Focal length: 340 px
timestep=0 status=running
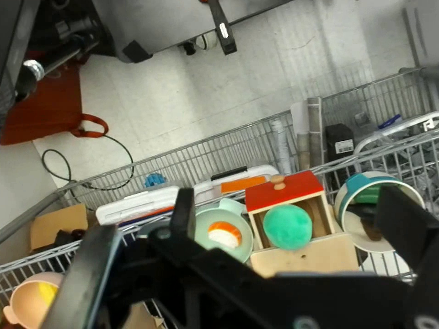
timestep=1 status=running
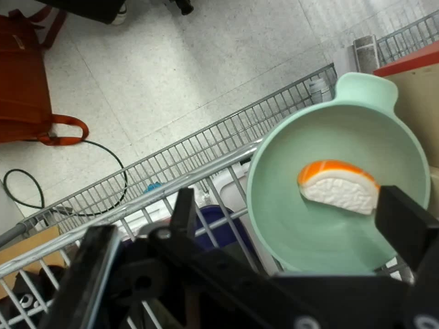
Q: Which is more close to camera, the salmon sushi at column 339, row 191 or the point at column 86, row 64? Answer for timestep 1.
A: Going with the salmon sushi at column 339, row 191.
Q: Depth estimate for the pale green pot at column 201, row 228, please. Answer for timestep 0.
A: I'd say 22.4 inches.
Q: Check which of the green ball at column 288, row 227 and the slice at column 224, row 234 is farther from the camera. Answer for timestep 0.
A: The slice is deeper.
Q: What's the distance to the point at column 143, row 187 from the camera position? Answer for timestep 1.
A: 39.0 inches or so.
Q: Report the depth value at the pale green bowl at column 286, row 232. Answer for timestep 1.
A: I'd say 9.8 inches.
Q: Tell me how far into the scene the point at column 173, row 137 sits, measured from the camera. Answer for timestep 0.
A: Roughly 50.6 inches.
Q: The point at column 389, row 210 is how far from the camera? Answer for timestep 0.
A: Around 5.9 inches.
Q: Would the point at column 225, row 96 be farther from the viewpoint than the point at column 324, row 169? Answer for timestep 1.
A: yes
